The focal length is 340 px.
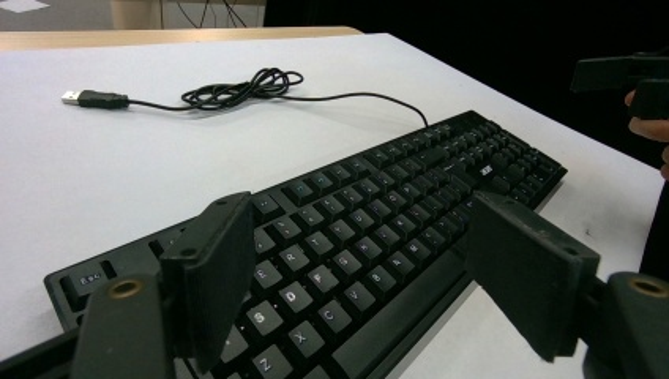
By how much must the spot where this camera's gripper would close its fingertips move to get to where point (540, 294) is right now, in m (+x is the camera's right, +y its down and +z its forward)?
(0.035, 0.015, -0.040)

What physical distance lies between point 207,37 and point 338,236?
0.415 metres

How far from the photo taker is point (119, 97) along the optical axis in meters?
0.280

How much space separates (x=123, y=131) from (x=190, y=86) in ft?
0.321

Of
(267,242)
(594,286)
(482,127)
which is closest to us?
(594,286)

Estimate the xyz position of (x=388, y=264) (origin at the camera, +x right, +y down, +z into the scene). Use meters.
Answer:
(0.032, 0.044, 0.201)

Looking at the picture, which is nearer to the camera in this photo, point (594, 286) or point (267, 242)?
point (594, 286)

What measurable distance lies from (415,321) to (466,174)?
0.529ft

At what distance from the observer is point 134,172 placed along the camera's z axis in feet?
0.767

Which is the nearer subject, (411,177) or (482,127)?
(411,177)

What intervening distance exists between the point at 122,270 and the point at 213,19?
5.906 ft

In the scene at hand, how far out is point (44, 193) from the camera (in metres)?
0.203

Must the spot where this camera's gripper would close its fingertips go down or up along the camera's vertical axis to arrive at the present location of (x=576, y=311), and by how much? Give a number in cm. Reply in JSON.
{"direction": "down", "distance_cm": 1.7}

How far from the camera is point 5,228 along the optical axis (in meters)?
0.181

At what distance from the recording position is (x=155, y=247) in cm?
17.3

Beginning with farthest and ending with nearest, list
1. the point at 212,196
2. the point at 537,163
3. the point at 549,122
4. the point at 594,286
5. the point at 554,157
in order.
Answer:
the point at 549,122 > the point at 554,157 > the point at 537,163 > the point at 212,196 > the point at 594,286

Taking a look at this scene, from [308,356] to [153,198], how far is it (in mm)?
144

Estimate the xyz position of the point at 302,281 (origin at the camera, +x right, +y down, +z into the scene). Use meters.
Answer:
(-0.017, 0.049, 0.180)

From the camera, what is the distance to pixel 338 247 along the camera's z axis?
20.4 centimetres

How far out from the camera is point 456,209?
10.14 inches

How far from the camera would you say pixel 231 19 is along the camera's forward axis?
169.2 centimetres

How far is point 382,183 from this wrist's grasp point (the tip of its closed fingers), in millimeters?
144

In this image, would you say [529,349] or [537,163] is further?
[537,163]

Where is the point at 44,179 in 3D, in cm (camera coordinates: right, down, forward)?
(-18.0, -0.6, 21.1)

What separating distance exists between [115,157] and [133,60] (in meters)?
0.164

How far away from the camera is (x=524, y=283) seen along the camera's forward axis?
0.078 meters

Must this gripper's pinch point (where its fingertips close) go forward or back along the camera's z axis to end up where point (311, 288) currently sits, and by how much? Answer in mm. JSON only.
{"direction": "forward", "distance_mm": 64}
